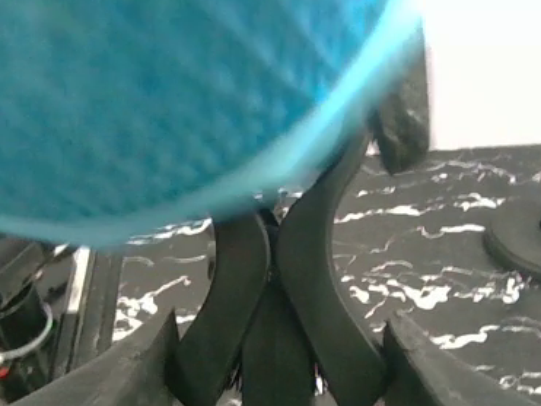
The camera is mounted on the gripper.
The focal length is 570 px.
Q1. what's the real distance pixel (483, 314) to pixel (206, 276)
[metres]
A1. 0.262 m

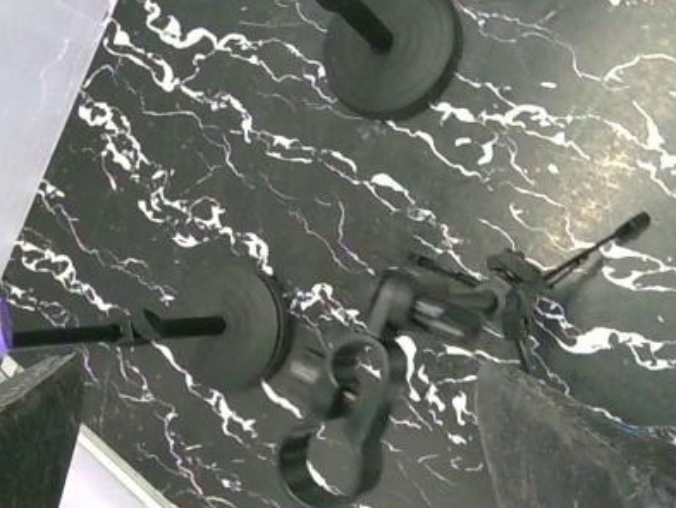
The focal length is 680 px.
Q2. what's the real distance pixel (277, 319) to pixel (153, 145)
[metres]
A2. 0.215 m

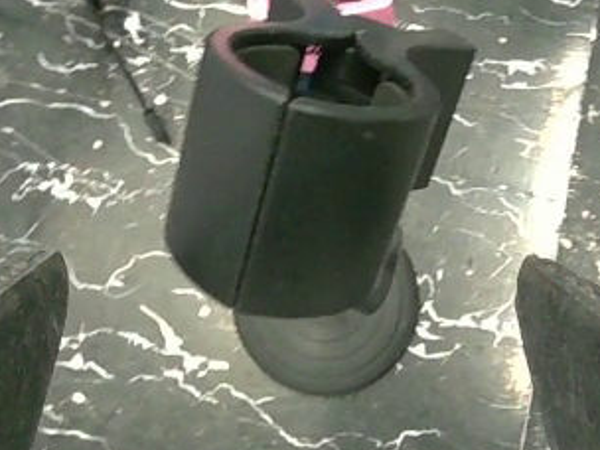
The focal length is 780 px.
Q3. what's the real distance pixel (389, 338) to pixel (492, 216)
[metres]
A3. 0.095 m

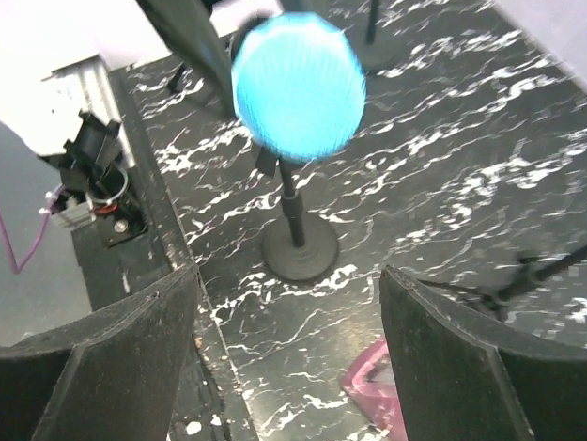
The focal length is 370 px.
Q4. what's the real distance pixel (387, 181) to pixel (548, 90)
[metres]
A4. 0.334 m

